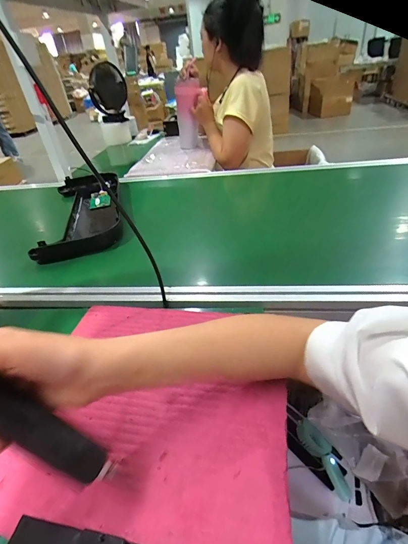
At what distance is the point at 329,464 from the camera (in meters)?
0.828

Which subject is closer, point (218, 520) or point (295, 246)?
point (218, 520)

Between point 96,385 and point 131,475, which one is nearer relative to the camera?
point 96,385

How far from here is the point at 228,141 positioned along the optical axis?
3.712 feet

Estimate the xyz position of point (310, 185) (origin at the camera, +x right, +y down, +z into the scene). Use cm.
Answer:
(35.4, -28.6, 100.8)

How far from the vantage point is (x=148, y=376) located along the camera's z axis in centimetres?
26.2

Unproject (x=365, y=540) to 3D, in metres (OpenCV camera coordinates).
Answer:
(0.215, 0.358, 0.406)

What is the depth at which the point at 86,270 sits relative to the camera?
71.5 cm

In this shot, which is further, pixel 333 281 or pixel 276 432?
pixel 333 281

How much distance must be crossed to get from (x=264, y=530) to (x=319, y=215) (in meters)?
1.057

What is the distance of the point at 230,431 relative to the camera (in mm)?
329

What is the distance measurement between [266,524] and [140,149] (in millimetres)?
1717

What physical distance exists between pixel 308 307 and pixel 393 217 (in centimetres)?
86.6

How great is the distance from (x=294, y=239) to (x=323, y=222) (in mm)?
165

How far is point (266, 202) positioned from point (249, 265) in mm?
456

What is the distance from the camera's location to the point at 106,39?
1465mm

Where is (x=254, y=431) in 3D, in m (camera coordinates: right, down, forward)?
(0.054, 0.171, 0.327)

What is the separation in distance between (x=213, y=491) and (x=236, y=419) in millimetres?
73

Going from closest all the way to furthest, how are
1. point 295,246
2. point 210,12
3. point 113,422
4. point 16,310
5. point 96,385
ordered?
point 96,385 < point 113,422 < point 16,310 < point 210,12 < point 295,246

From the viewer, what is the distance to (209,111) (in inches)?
46.76

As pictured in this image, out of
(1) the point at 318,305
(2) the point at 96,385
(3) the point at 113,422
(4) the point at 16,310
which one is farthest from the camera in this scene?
(4) the point at 16,310

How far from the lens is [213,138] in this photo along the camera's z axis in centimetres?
116.9

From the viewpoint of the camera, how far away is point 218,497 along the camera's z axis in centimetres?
28.1
